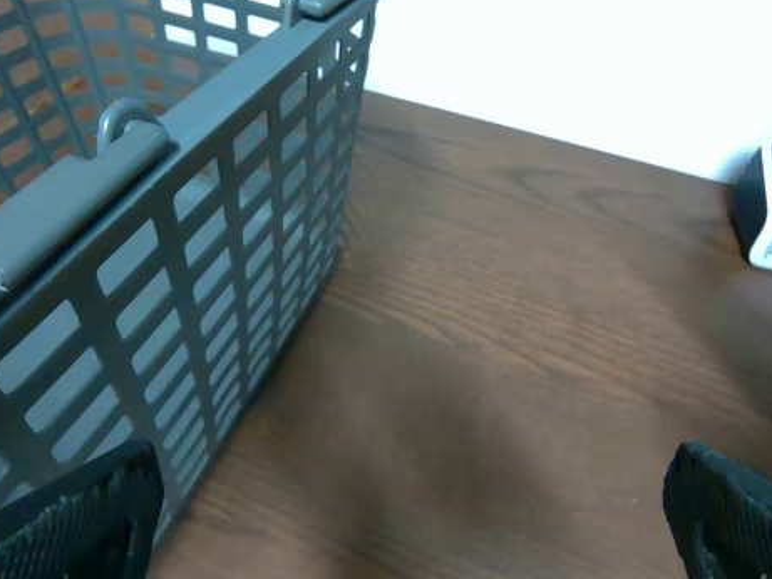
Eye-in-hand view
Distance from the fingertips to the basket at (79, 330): 10.7 cm.
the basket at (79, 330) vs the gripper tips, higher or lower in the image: Higher.
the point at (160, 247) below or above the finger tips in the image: Above.
